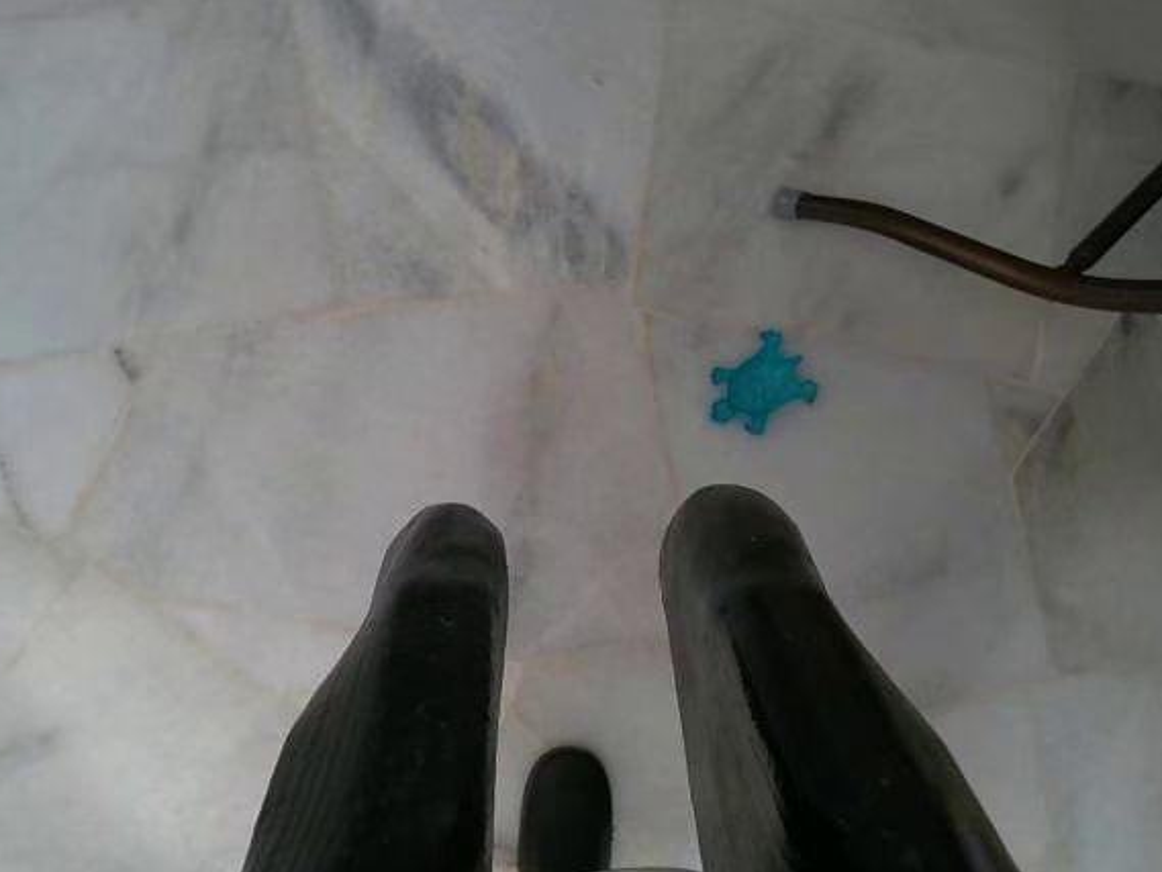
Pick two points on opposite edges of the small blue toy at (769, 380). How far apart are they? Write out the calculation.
Actual size ≈ 9.2 cm
Edge pixels: (715, 422), (801, 357)
Size in pixels = √((801 − 715)² + (422 − 357)²) = 108 px
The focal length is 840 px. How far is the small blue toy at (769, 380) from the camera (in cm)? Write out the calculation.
Distance from the camera = focal length × actual size / size in pixels = 840 × 9.2 / 108 = 71.6 cm
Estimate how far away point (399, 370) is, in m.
0.690
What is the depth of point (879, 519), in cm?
69.8
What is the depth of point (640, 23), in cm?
75.2
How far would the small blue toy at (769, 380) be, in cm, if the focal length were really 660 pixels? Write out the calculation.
Distance from the camera = focal length × actual size / size in pixels = 660 × 9.2 / 108 = 56.2 cm
